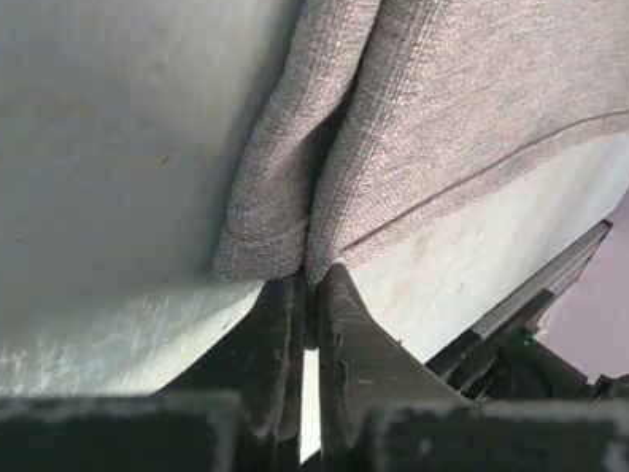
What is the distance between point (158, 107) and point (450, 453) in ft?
0.234

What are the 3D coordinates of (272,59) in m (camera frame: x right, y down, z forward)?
(-0.007, -0.028, 0.106)

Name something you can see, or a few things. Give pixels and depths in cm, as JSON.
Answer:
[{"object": "cloth", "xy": [504, 19], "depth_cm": 16.1}]

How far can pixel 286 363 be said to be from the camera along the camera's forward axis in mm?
92

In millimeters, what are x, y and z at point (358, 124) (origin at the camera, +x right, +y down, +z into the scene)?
(8, -21, 129)

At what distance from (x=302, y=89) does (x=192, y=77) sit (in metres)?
0.022

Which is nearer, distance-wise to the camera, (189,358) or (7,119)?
(7,119)

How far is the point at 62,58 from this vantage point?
7.6 centimetres

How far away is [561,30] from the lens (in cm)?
19.7

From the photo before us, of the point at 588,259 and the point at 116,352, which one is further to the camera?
the point at 588,259

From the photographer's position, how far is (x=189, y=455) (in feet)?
0.110

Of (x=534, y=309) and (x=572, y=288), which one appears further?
(x=572, y=288)

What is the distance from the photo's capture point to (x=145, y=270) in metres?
0.113

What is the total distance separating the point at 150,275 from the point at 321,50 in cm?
4.7

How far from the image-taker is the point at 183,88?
0.310 feet

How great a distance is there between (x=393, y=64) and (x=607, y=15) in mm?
136

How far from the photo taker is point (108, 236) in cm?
10.1

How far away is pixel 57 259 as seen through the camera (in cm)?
9.5
